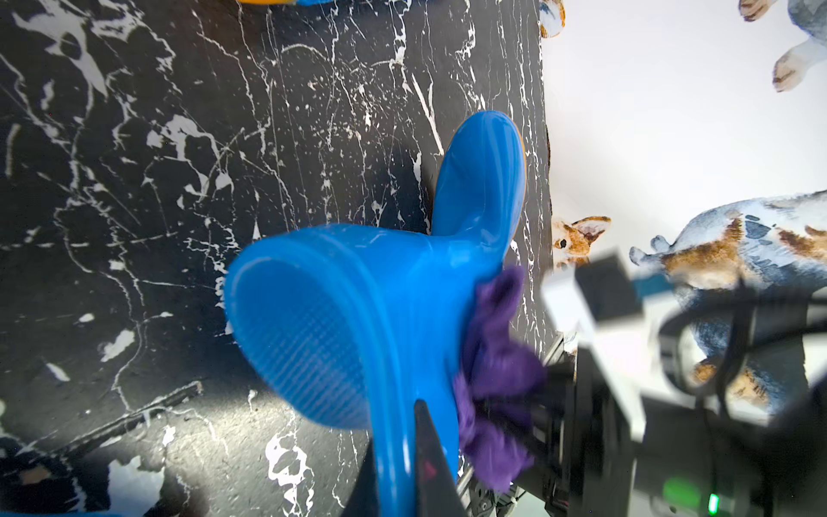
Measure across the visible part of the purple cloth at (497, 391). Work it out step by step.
True span ≈ 15.7 cm
Edges: (485, 483), (514, 266)
Span in pixels = √((514 − 485)² + (483 − 266)²) = 219 px
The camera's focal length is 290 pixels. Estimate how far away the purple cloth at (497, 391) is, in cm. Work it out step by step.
Distance = focal length × true span / span in pixels = 290 × 15.7 / 219 = 20.8 cm
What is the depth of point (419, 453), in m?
0.071
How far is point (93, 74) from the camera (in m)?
0.130
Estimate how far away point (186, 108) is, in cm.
15.4
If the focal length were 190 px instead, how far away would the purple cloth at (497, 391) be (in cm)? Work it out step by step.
Distance = focal length × true span / span in pixels = 190 × 15.7 / 219 = 13.6 cm
